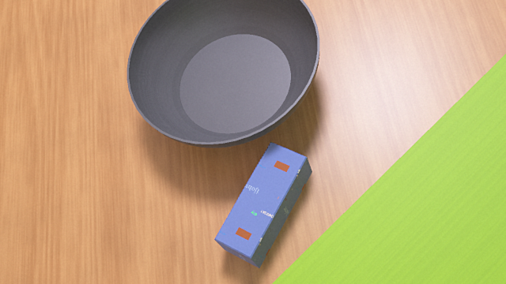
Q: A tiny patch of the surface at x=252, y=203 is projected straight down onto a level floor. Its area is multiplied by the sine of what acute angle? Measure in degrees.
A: around 90°
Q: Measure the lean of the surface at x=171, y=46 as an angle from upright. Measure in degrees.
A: around 40°
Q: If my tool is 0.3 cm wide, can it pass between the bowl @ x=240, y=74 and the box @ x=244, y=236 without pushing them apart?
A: yes
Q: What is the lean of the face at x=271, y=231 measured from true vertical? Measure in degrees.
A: around 0°
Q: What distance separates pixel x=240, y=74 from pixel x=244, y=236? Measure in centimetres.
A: around 13.7 cm
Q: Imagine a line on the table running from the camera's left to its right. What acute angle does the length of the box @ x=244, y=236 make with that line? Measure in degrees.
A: around 60°
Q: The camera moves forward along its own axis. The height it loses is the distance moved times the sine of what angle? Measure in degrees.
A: around 62°
